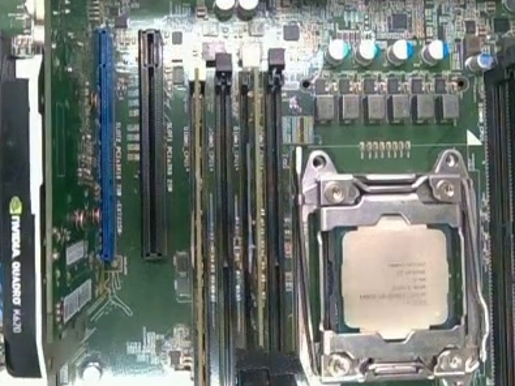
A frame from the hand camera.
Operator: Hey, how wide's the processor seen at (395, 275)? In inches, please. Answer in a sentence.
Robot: The true width of the processor seen at (395, 275) is 1.7 in.
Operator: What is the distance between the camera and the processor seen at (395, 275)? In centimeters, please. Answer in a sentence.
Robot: In this image, the depth of the processor seen at (395, 275) is roughly 20.5 cm.
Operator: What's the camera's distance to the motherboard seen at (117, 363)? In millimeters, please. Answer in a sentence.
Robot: In camera coordinates, the motherboard seen at (117, 363) has a depth of 207 mm.
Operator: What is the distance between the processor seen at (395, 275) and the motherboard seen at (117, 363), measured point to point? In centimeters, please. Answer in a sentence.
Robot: The segment joining the processor seen at (395, 275) and the motherboard seen at (117, 363) has a length of 11.6 cm.
